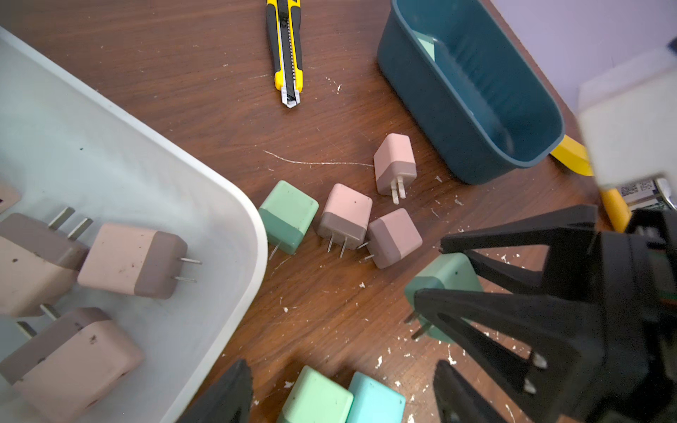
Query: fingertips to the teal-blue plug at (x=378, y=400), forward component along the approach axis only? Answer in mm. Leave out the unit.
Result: 41
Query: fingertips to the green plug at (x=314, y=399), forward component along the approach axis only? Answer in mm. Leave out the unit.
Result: 34
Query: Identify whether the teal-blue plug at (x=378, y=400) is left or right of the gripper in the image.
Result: right
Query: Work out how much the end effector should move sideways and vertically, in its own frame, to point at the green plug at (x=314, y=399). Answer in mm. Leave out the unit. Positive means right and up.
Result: -17, -82
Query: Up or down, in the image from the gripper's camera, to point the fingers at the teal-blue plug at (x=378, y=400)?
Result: down
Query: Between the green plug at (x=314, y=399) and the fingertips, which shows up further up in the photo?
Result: the fingertips
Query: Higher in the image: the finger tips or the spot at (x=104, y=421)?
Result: the finger tips
